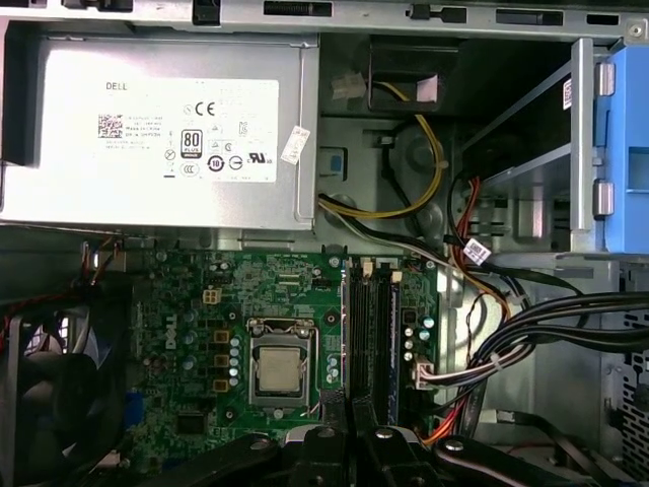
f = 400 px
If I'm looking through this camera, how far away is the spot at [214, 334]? 29.7 cm
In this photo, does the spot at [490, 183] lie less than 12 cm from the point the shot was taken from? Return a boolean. False
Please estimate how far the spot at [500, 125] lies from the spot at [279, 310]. 19.7 cm
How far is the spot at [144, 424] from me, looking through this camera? 30.2 cm
